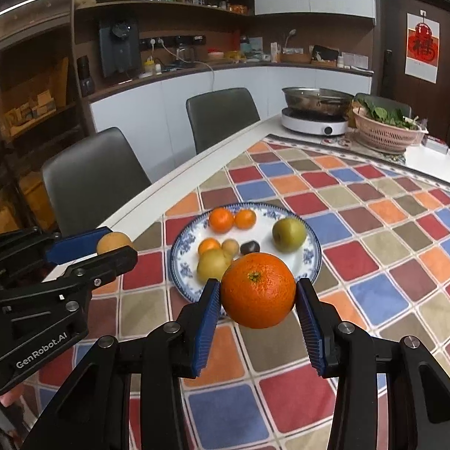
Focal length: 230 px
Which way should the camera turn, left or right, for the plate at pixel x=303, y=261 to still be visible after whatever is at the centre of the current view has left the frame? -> Right
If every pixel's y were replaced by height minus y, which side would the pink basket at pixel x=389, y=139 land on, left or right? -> Right
